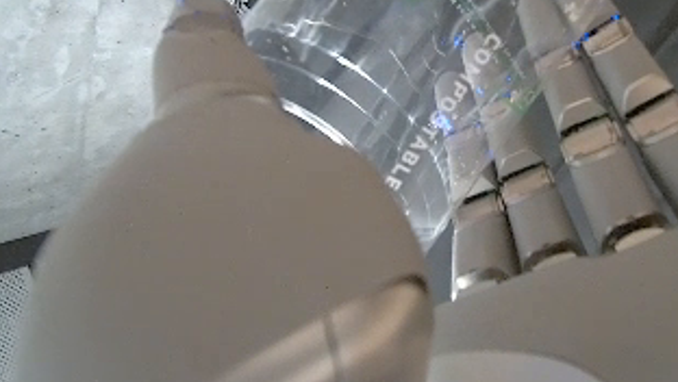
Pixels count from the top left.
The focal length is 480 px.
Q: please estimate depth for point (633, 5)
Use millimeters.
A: Depth: 424 mm.
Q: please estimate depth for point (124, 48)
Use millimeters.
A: Depth: 1235 mm.
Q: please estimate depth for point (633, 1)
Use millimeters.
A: Depth: 423 mm.
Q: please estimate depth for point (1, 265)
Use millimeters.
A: Depth: 1539 mm.
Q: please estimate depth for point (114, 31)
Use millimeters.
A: Depth: 1190 mm.
